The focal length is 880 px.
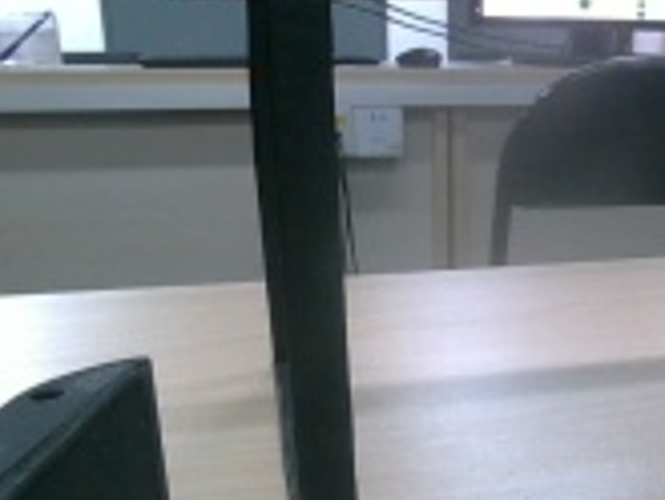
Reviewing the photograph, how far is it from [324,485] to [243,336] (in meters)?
0.259

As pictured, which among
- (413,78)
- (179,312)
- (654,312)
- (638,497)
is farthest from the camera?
(413,78)

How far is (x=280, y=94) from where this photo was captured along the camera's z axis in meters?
0.174

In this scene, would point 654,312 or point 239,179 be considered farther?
point 239,179

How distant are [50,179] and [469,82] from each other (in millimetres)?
715

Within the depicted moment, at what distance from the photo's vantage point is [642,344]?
401 millimetres

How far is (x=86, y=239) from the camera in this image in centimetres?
156.3

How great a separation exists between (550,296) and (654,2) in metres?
1.549

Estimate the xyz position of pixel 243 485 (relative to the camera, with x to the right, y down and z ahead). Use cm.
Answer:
(-2.8, 7.7, 29.0)

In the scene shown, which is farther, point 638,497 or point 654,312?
point 654,312

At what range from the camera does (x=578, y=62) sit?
179.5 cm

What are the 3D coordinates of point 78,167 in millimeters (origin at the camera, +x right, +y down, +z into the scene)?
(-401, -129, 1537)

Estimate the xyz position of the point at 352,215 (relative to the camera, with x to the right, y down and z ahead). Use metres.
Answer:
(0.042, -0.059, 1.602)

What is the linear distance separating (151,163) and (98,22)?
3127 mm

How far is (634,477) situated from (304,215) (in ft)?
0.533

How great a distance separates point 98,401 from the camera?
0.278 ft

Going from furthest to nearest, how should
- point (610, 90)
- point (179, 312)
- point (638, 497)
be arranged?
point (610, 90) > point (179, 312) > point (638, 497)

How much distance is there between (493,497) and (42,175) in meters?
1.377

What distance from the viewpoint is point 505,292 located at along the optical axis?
504 mm

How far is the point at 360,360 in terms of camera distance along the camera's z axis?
1.324ft

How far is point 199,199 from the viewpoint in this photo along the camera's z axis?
1565 millimetres

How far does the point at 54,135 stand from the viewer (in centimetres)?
152.2

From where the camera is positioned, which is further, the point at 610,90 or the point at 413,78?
the point at 413,78
